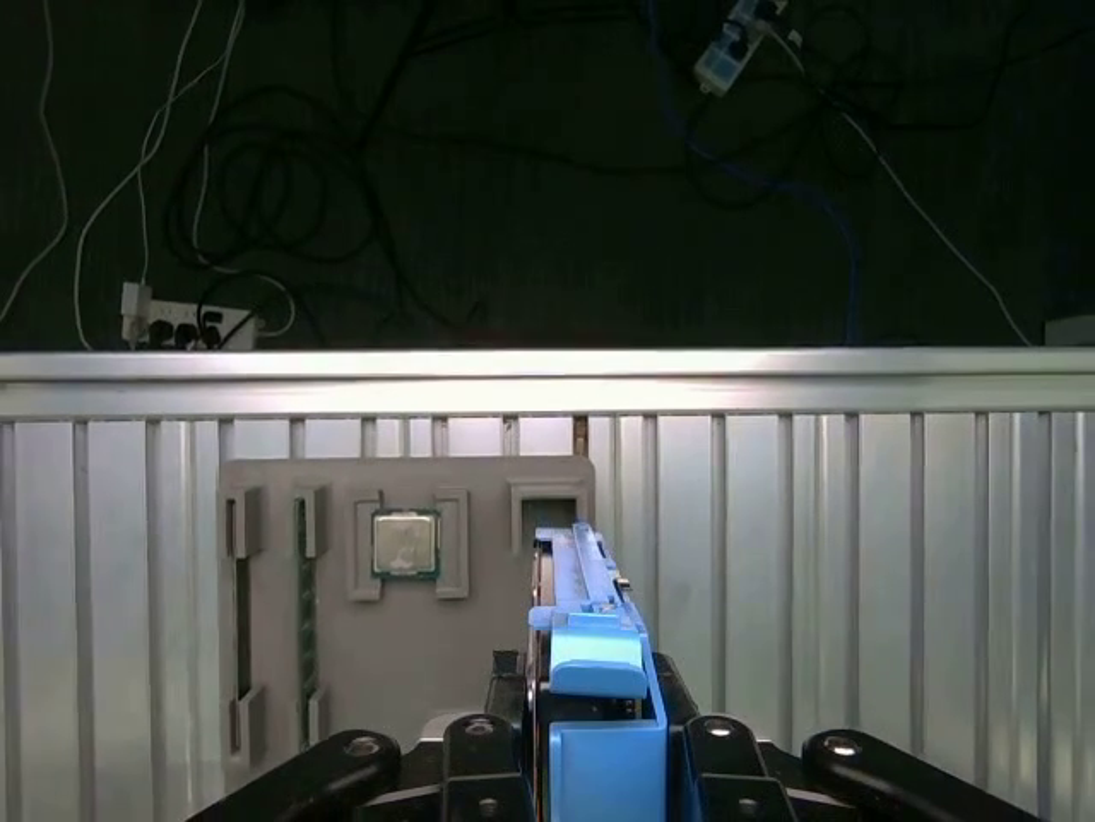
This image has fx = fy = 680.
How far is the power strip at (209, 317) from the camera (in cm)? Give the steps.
Actual size ≈ 23.6 cm
Edge pixels: (123, 315), (261, 319)
Size in pixels = √((261 − 123)² + (319 − 315)²) = 138 px
Depth = focal length × actual size ÷ size in pixels = 680 × 23.6 ÷ 138 = 116.3 cm
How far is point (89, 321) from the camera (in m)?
1.20
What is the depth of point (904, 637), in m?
0.40
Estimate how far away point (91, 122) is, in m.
1.19
